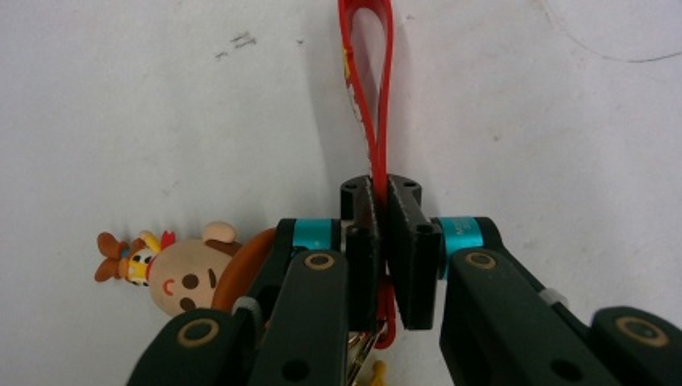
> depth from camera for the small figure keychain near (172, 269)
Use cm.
9.6 centimetres.
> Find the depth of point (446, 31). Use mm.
115 millimetres.
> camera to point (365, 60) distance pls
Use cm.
11.7 centimetres.
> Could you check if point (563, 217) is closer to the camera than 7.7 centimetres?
No.
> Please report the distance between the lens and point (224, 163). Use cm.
11.8 centimetres.
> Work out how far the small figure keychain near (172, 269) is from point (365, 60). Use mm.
88 millimetres.
